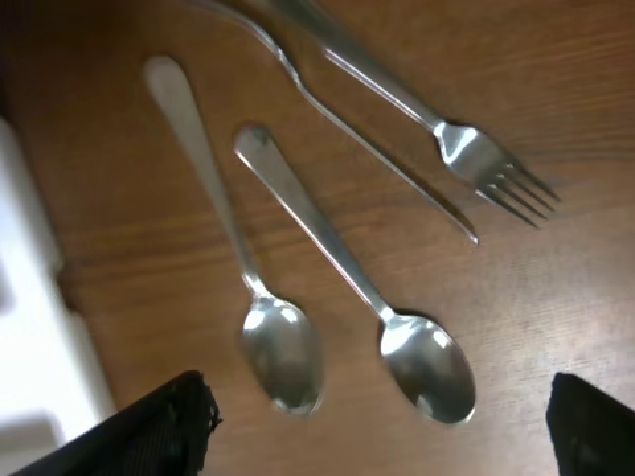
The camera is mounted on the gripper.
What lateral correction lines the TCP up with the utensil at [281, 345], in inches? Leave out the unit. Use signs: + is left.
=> 2
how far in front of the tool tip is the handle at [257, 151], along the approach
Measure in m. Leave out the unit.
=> 0.15
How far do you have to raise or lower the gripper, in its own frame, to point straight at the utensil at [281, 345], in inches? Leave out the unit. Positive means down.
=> 3
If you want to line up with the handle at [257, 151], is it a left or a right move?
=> left
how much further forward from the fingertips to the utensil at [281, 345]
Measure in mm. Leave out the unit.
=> 125
